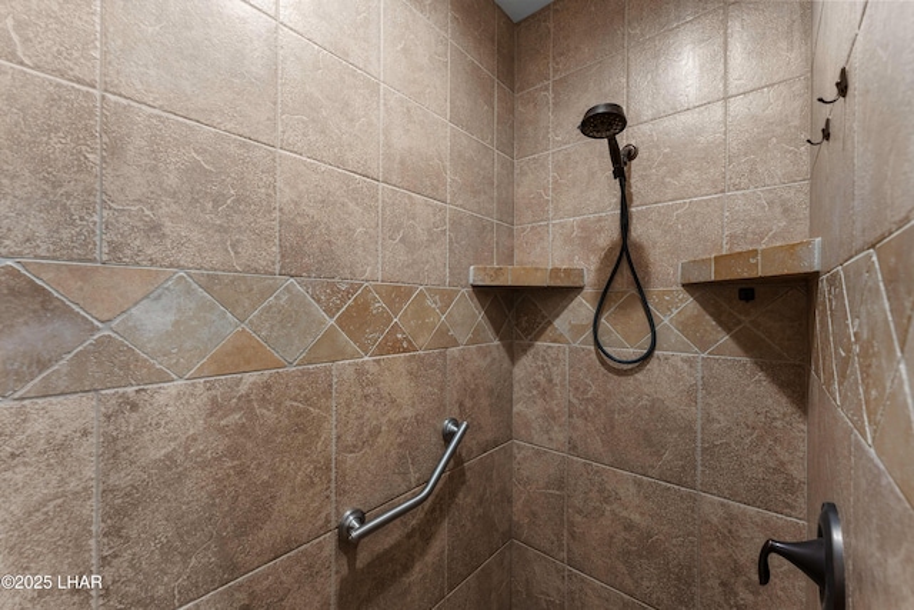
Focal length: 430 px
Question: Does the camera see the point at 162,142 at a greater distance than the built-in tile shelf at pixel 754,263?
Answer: no

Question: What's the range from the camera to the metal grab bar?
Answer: 0.960 m or so.

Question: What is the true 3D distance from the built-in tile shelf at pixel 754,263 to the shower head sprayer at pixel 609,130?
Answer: They're about 0.461 m apart.

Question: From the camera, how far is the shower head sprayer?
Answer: Looks like 1.072 m.

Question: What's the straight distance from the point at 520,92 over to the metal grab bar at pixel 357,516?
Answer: Looks like 1.372 m.

